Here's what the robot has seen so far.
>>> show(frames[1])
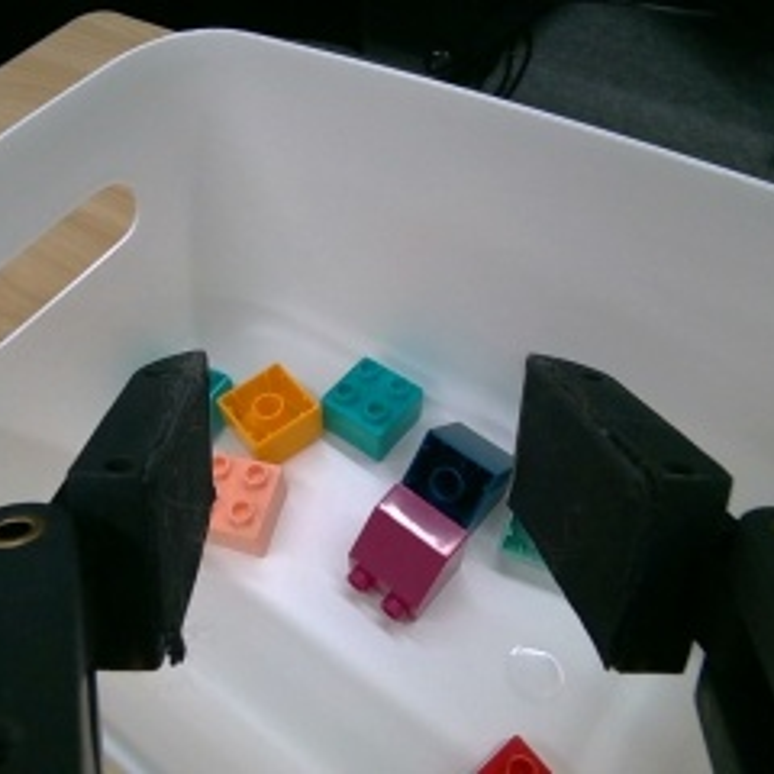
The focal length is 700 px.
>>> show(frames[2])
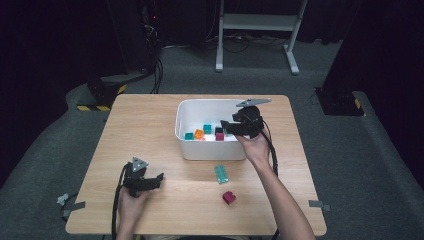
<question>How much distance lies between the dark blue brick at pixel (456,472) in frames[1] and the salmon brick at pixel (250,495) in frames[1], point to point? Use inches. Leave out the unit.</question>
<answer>3</answer>
